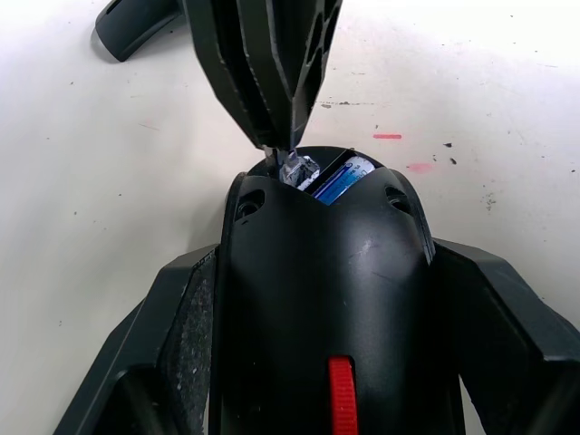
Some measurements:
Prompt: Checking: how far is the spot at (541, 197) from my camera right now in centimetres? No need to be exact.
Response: about 13 cm

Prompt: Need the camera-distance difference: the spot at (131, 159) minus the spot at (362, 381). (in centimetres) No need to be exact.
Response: about 7 cm

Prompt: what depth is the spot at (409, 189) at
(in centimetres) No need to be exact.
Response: about 11 cm

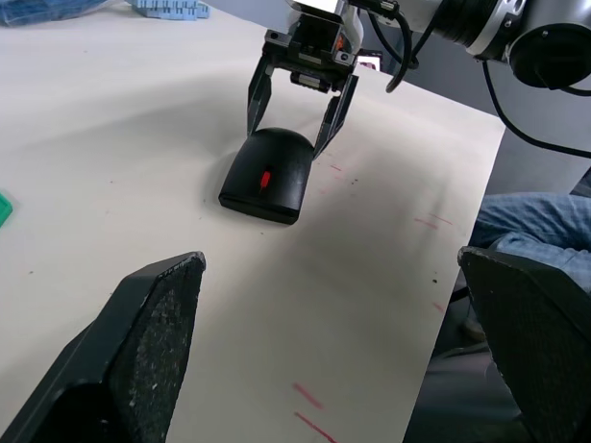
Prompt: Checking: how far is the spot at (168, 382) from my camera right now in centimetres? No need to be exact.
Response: about 8 cm

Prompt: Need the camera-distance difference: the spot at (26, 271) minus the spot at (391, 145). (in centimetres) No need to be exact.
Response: about -27 cm

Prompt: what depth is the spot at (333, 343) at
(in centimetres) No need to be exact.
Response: about 19 cm

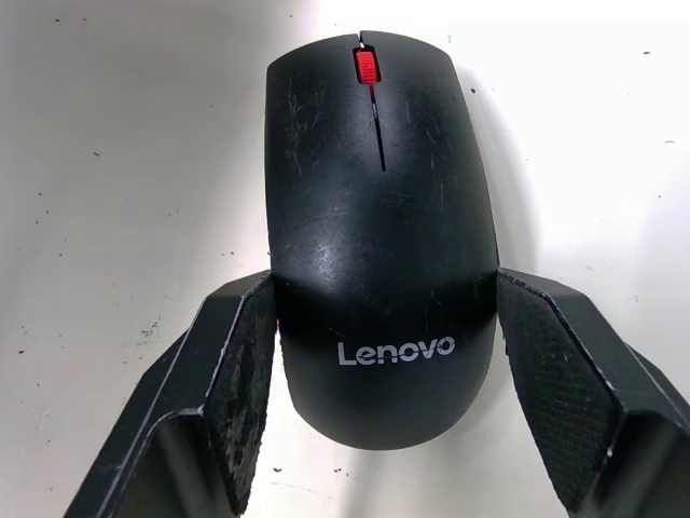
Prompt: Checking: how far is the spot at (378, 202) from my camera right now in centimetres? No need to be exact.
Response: about 10 cm

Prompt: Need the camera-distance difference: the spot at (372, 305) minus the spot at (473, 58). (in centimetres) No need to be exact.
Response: about -5 cm

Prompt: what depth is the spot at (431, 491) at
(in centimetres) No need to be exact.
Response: about 11 cm

